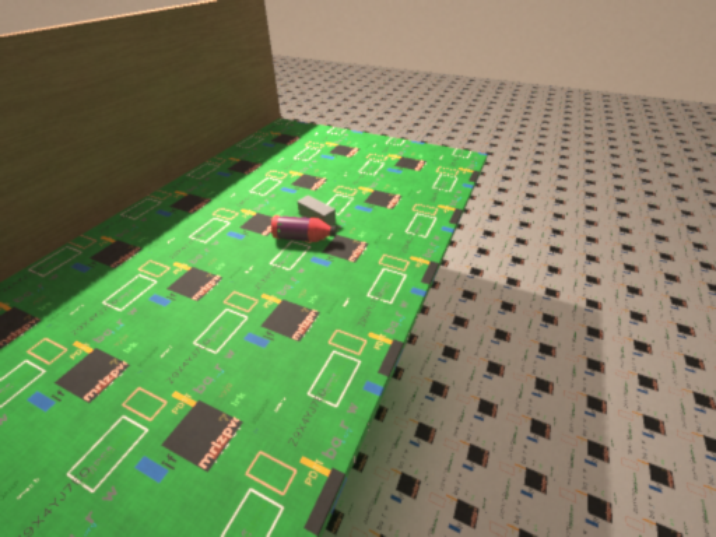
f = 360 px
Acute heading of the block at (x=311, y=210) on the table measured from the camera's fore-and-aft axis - 48°
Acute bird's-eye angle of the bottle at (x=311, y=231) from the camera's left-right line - 8°
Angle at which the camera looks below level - 42°
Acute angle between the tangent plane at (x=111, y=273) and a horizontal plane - 0°
